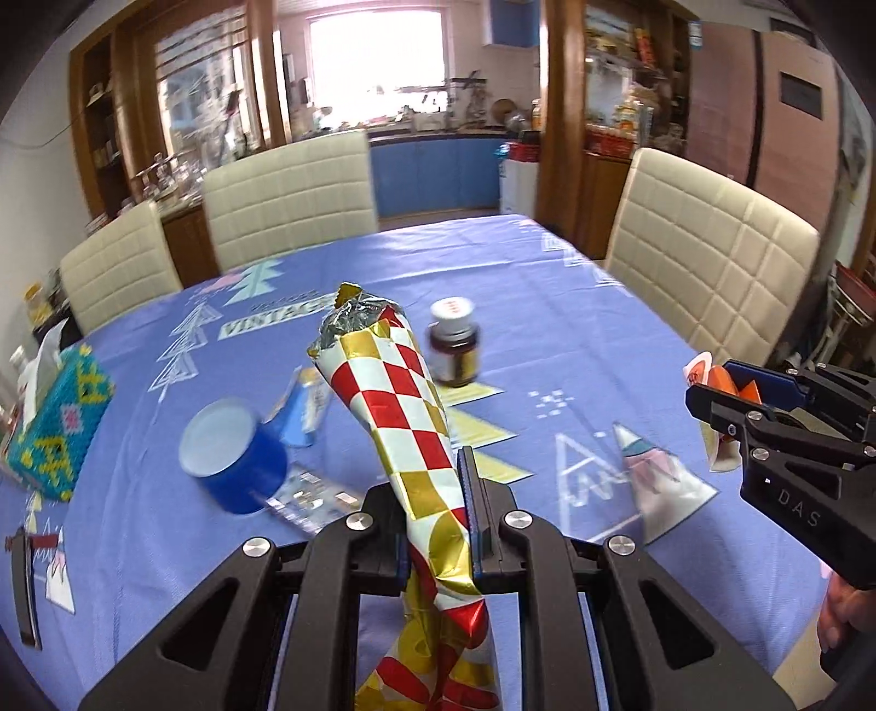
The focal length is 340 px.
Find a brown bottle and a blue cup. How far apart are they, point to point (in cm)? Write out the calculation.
Brown bottle: pixel (454, 334), depth ≈ 25.9 cm
Blue cup: pixel (229, 450), depth ≈ 19.1 cm
Offset across the image ≈ 17.3 cm
Depth offset = 25.9 − 19.1 = 6.8 cm
Total distance = √(offset across the image² + depth offset²) = √(17.3² + 6.8²) = 18.6 cm
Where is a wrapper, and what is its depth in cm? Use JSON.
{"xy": [375, 332], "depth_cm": 11.4}
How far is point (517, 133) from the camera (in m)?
2.62
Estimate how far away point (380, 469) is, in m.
0.24
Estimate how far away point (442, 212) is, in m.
2.93
